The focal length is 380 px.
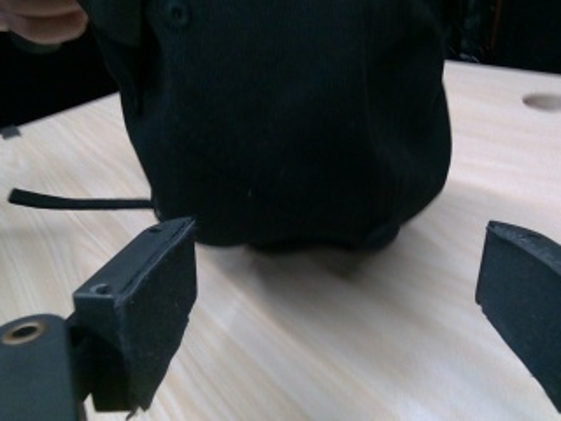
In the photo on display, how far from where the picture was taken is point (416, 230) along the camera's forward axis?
0.847ft

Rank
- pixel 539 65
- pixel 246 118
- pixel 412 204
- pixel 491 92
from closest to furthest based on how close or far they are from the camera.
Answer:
1. pixel 246 118
2. pixel 412 204
3. pixel 491 92
4. pixel 539 65

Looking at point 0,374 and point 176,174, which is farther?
point 176,174

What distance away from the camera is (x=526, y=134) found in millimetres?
335

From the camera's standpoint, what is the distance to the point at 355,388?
179 millimetres

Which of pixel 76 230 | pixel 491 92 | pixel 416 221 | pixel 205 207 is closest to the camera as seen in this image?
pixel 205 207

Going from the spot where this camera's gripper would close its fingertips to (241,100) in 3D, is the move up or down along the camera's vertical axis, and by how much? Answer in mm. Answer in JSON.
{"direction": "up", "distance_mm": 46}

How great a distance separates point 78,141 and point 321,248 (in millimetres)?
386

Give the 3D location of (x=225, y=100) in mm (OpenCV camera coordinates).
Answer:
(-20, -40, 139)

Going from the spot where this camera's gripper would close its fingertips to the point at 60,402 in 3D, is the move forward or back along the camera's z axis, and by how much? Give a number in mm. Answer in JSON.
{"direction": "back", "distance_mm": 69}

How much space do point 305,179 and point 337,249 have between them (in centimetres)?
11.3

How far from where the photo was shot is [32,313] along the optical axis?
257 mm

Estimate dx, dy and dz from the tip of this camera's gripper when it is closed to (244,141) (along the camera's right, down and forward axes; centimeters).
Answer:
(-2.8, -3.3, 3.4)

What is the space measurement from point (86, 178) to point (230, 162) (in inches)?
12.33

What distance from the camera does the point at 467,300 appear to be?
20.6 cm

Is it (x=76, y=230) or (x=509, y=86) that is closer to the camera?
(x=76, y=230)

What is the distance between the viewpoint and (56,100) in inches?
44.25

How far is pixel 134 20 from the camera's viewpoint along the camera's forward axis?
12.3cm

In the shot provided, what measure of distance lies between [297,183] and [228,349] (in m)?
0.108

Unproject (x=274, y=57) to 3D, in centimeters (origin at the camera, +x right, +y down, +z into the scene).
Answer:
(-0.2, -5.3, 13.2)

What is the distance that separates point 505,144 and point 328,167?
0.254 m

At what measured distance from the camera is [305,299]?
8.97 inches

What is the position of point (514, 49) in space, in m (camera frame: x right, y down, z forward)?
(1.023, -0.702, 1.606)

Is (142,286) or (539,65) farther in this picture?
(539,65)

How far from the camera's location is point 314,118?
139 millimetres

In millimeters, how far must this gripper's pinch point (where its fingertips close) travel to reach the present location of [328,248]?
150
